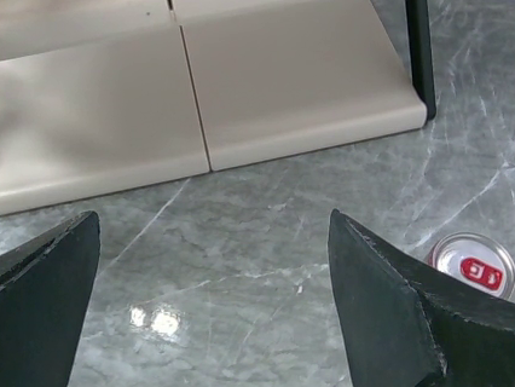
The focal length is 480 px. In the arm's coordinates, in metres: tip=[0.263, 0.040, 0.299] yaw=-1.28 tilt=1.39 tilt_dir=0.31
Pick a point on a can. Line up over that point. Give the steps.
Can: pixel (475, 266)
Where the gripper would land: (253, 357)
Offset right in the image ≈ 0.171 m
Offset up in the image ≈ 0.053 m
Image right, in the arm's axes = (cos(yaw), sin(yaw)) = (cos(-1.28), sin(-1.28)) = (0.287, -0.958)
Image up, in the arm's axes = (-sin(yaw), cos(yaw)) = (0.958, 0.287)
Move = offset right × image right + offset up × image up = 0.171 × (0.287, -0.958) + 0.053 × (0.958, 0.287) = (0.100, -0.149) m
Goal = tip + move = (0.263, 0.040) + (0.100, -0.149) = (0.363, -0.109) m
Distance to move = √(0.100² + (-0.149)²) = 0.179 m
Lined up before moving (within 0.02 m)? 0.179 ≥ 0.02, so no
